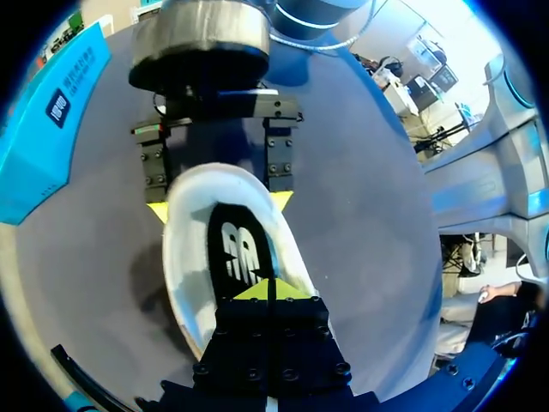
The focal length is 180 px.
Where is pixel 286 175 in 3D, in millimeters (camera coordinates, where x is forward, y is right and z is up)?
(140, 10, 27)

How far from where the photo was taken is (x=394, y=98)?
1.450 metres

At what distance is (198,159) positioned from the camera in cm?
18.7

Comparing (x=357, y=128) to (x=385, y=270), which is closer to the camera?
(x=385, y=270)

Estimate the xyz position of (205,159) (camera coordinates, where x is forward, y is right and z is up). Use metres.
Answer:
(0.189, -0.076, 0.058)

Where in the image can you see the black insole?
(240,249)

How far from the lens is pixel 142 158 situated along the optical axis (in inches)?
4.47

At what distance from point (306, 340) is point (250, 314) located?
1.11 inches

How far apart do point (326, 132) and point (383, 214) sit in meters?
0.146

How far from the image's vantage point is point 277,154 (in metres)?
0.134

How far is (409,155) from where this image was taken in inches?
11.25

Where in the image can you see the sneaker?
[185, 257]

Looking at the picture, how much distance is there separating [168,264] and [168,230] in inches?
0.74

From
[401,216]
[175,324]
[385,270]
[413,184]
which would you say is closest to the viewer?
[175,324]

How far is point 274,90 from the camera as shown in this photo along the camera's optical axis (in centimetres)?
10.5

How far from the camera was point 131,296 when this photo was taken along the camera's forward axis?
139 mm

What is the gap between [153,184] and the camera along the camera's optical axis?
4.85 inches

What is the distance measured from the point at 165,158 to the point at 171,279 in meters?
0.096

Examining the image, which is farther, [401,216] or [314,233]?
[401,216]
